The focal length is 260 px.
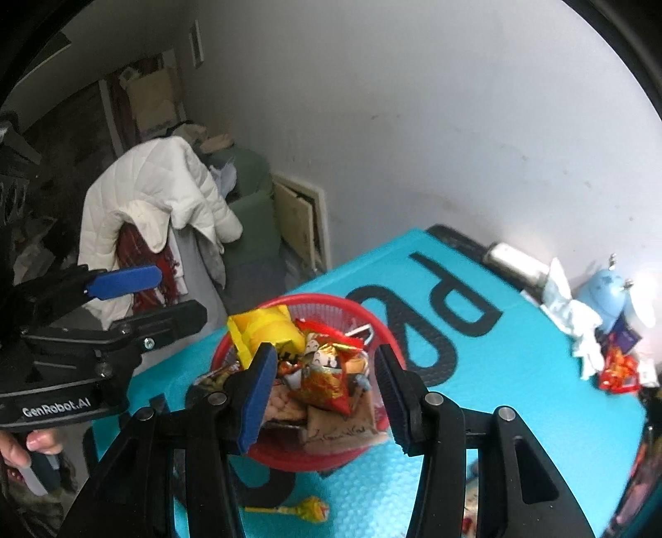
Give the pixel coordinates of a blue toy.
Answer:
[604,289]

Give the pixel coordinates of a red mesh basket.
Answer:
(331, 300)

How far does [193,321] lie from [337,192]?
27.86 inches

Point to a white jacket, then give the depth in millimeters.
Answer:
(153, 194), 493 millimeters

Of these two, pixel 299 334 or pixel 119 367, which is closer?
pixel 119 367

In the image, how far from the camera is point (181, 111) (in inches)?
81.34

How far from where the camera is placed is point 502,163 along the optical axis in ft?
1.038

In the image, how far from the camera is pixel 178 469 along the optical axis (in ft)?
0.590

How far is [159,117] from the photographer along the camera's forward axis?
73.05 inches

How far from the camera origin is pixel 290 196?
3.097ft

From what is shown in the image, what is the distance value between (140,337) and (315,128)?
76.6 cm

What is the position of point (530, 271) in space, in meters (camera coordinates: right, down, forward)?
(0.330, -0.019, 0.314)

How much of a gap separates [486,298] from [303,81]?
2.448ft

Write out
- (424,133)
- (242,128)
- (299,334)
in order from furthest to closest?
(242,128)
(424,133)
(299,334)

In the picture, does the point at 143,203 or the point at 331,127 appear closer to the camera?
the point at 143,203

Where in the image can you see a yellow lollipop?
(306, 509)

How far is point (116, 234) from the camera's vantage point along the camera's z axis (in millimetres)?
532

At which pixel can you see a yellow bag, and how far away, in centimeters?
(265, 331), 19.3 centimeters

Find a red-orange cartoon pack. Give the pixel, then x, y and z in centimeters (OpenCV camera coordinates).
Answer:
(327, 379), at (0.1, 6.6, 16.7)

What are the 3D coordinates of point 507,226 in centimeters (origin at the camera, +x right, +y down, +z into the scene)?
(32.6, -10.1, 36.4)

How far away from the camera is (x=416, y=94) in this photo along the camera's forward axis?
1.217 ft

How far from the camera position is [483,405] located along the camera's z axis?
0.700ft

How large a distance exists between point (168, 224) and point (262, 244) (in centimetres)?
56.7
